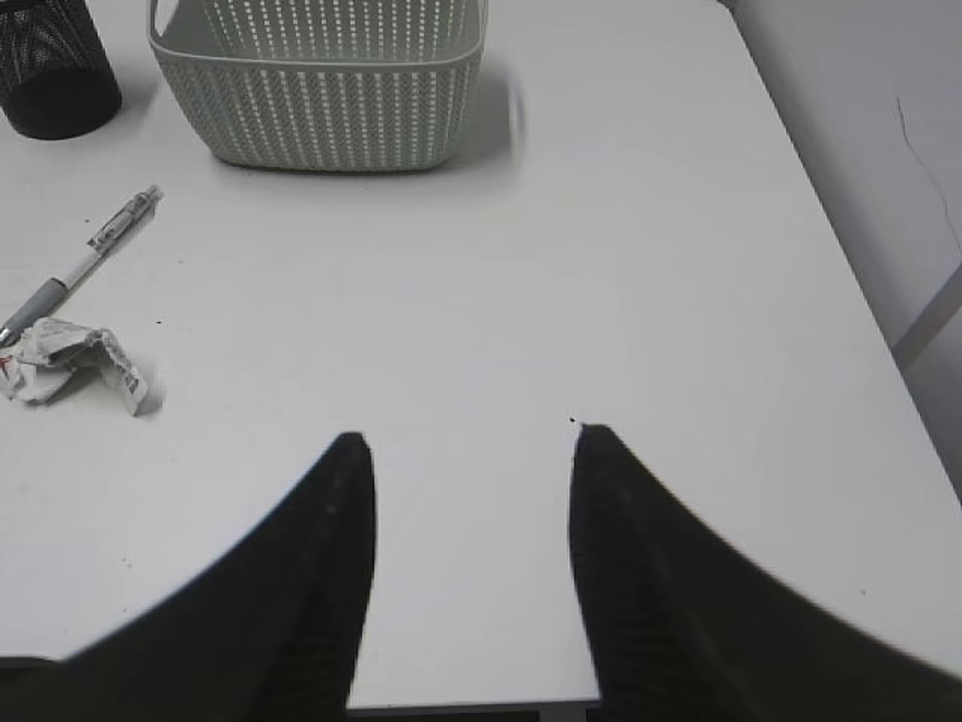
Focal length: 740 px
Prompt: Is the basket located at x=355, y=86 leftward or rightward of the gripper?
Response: left

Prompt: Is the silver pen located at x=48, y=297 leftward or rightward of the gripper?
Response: left

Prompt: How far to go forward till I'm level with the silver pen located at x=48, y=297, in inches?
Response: 11.8 inches

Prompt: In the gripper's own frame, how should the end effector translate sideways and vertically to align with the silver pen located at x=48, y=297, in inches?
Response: 9.3 inches left; 3.2 inches down

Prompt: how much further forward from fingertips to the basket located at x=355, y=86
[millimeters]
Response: 357 millimeters

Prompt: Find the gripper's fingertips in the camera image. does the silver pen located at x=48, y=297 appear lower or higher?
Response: higher

